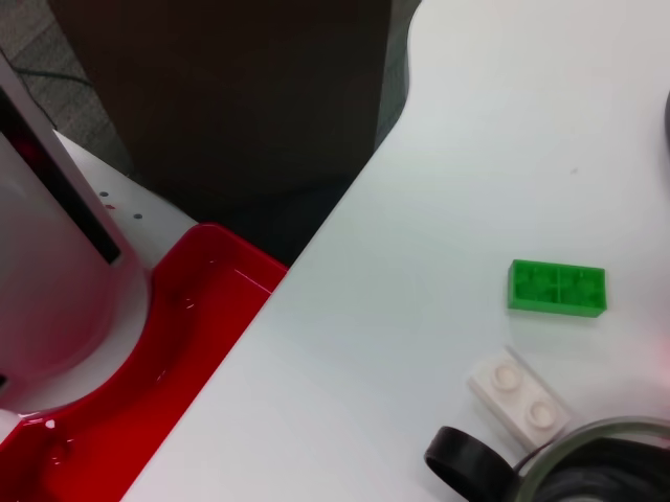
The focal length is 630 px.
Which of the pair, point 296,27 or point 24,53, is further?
point 24,53

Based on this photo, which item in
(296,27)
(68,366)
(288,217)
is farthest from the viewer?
(288,217)

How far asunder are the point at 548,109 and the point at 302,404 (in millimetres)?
160

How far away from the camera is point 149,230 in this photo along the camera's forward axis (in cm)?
81.7

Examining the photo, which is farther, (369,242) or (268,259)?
(268,259)

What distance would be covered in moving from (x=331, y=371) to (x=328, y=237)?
52mm

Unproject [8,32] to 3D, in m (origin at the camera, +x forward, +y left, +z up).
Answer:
(1.302, 0.677, 0.453)

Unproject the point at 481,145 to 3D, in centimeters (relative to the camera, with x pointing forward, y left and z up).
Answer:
(26.2, -5.8, 4.5)

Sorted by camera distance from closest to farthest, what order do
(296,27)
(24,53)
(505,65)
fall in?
(505,65)
(296,27)
(24,53)

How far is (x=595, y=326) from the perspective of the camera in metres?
0.229

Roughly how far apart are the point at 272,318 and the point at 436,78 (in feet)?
0.421

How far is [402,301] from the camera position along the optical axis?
0.763 feet

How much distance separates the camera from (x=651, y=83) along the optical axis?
0.276 metres

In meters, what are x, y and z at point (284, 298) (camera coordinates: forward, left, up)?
(0.233, 0.021, -0.016)

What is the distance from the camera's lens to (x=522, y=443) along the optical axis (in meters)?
0.210

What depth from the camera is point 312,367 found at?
0.222 meters

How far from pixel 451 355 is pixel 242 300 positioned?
54.2cm

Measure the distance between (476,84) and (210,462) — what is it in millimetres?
187

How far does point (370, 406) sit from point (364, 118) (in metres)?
0.743

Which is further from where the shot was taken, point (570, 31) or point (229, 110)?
point (229, 110)

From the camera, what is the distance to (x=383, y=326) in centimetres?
22.9

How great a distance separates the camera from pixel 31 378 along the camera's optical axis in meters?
0.610

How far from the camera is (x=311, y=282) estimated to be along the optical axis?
23.5 centimetres
